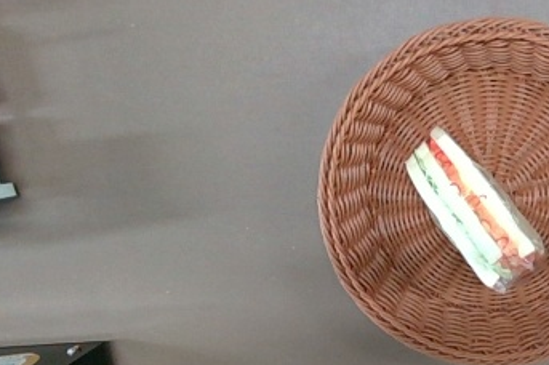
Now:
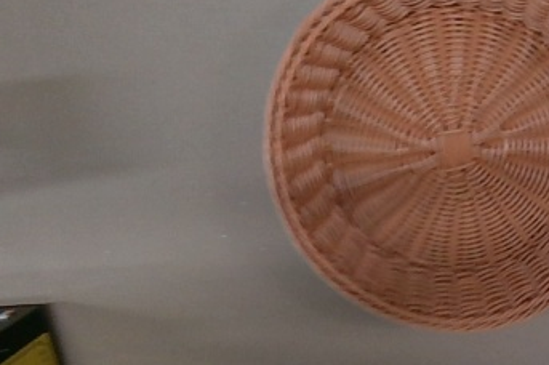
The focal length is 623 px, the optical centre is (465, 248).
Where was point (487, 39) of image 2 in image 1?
[519, 98]
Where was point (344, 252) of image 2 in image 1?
[387, 291]
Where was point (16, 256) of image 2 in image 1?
[85, 296]
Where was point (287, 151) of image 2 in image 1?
[338, 198]
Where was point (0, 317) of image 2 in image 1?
[69, 352]
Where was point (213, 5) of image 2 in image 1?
[275, 70]
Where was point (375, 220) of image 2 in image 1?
[415, 262]
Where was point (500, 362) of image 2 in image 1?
out of view
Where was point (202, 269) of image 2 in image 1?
[253, 309]
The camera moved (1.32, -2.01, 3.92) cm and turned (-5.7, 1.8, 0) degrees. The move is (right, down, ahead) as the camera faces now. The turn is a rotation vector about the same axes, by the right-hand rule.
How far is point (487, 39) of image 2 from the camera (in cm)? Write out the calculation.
Same point in image 1: (519, 98)
Lens distortion: small
With the camera's turn undone = (519, 98) rotated by (5.7, -1.8, 0) degrees = (501, 31)
Shift in x = 501 - 487 = 14 px
Pixels from centre = 501 - 465 = 36 px
Depth = (focal length · move right - pixels from centre · move ahead) / shift = (623 · 1.32 - 36 · 3.92) / 14 = (822.36 - 141.12) / 14 = 681.24 / 14 = 48.7 cm
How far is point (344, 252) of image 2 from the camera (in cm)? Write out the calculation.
Same point in image 1: (387, 291)
Lens distortion: small
With the camera's turn undone = (387, 291) rotated by (5.7, -1.8, 0) degrees = (367, 229)
Shift in x = 367 - 344 = 23 px
Pixels from centre = 367 - 465 = -98 px
Depth = (focal length · move right - pixels from centre · move ahead) / shift = (623 · 1.32 - (-98) · 3.92) / 23 = (822.36 - (-384.16)) / 23 = 1206.52 / 23 = 52.5 cm
